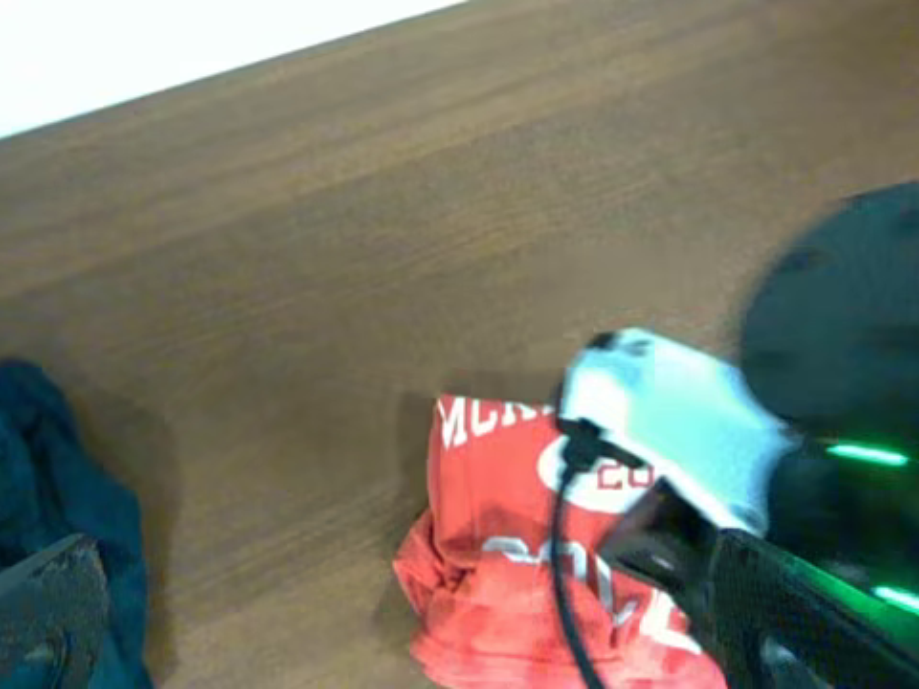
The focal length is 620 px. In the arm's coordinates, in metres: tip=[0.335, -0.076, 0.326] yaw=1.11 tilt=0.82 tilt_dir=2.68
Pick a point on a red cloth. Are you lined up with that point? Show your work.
Red cloth: pixel (471, 571)
Where the gripper would land if it went straight down: (403, 578)
Offset right in the picture: about 0.041 m
Offset up in the picture: about 0.005 m
Picture right, in the arm's axes = (cos(yaw), sin(yaw)) = (cos(1.11), sin(1.11)) = (0.445, 0.896)
Picture up, in the arm's axes = (-sin(yaw), cos(yaw)) = (-0.896, 0.445)
Move = offset right * picture right + offset up * picture up = 0.041 * (0.445, 0.896) + 0.005 * (-0.896, 0.445) = (0.014, 0.039) m
Target = tip + move = (0.335, -0.076) + (0.014, 0.039) = (0.349, -0.037) m
Distance to move = sqrt(0.014^2 + 0.039^2) = 0.041 m
Lined up (within 0.02 m)? 0.041 >= 0.02, so no
